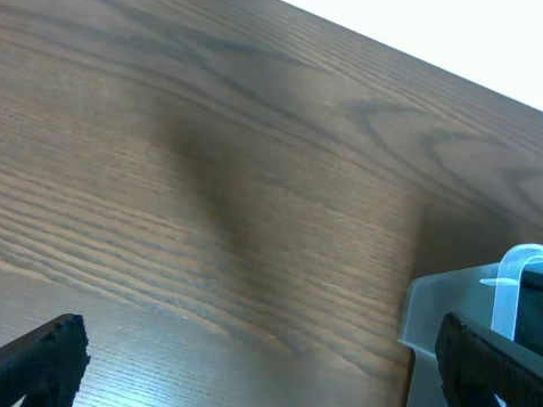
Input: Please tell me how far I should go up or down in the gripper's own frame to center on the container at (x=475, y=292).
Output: Down 10.1 centimeters.
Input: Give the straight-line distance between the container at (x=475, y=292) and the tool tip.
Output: 23.4 centimeters.
